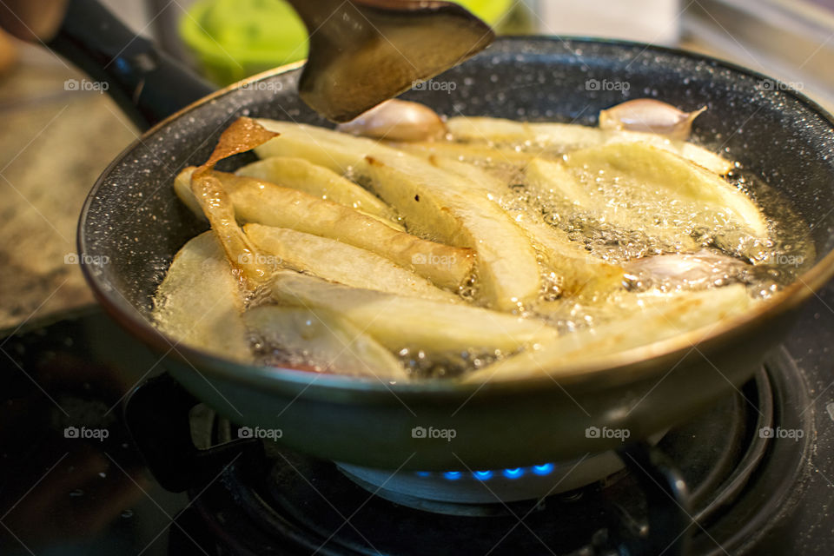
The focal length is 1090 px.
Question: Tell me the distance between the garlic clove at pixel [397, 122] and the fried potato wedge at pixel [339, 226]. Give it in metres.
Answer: Estimated: 0.072 m.

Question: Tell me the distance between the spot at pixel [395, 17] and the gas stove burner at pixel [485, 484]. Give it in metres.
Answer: Estimated: 0.131 m.

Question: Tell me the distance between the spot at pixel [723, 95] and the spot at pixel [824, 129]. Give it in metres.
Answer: Estimated: 0.054 m.

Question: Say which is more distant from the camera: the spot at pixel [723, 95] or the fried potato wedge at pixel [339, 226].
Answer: My answer is the spot at pixel [723, 95].

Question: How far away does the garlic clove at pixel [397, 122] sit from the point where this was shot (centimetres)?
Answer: Looks like 37.9 cm.

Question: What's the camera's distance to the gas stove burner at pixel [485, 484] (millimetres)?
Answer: Estimated at 301 mm.

